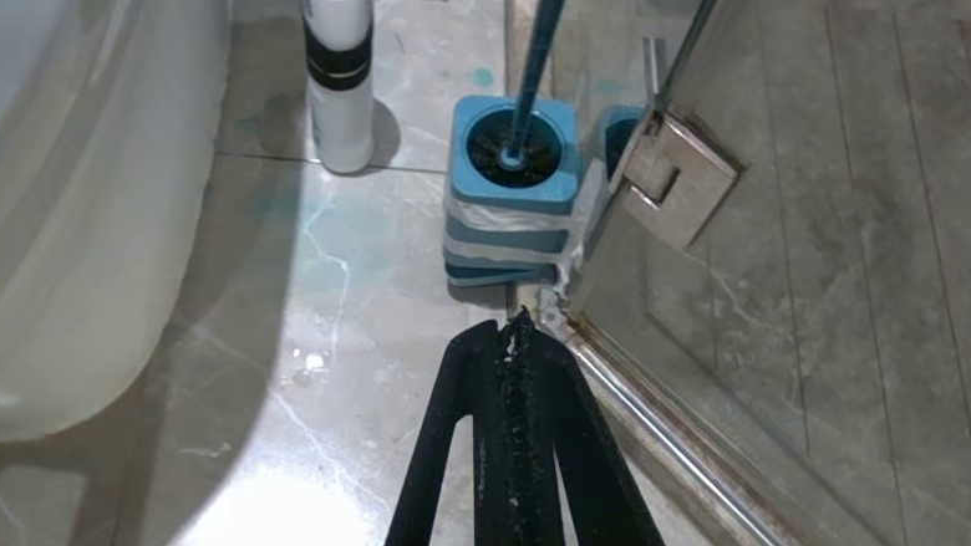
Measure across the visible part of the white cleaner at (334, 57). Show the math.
Real span ≈ 5.6 cm
Edge pixels: (306, 58), (373, 56)
Span in the image = √((373 - 306)² + (58 - 56)²) = 67 px
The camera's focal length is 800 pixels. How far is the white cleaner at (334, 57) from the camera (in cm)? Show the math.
Distance from the camera = focal length · real span / span in the image = 800 · 5.6 / 67 = 66.9 cm
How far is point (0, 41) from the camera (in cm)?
36.8
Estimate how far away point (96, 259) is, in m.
0.596
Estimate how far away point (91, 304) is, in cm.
61.8
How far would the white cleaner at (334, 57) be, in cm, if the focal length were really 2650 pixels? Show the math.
Distance from the camera = focal length · real span / span in the image = 2650 · 5.6 / 67 = 221.5 cm
